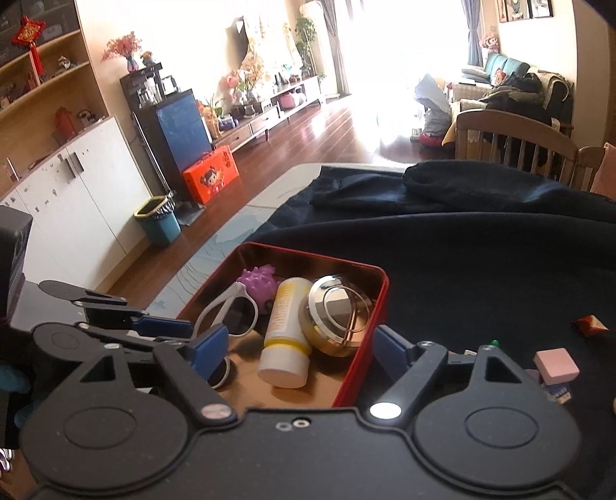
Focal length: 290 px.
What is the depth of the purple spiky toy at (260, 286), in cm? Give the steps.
Actual span ≈ 3.5 cm
Edges: (249, 295), (275, 276)
Span in the image = √((275 − 249)² + (295 − 276)²) = 32 px
Depth = focal length × actual span / span in the image = 290 × 3.5 / 32 = 31.7 cm
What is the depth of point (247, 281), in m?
0.299
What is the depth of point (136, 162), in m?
1.686
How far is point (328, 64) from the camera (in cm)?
366.1
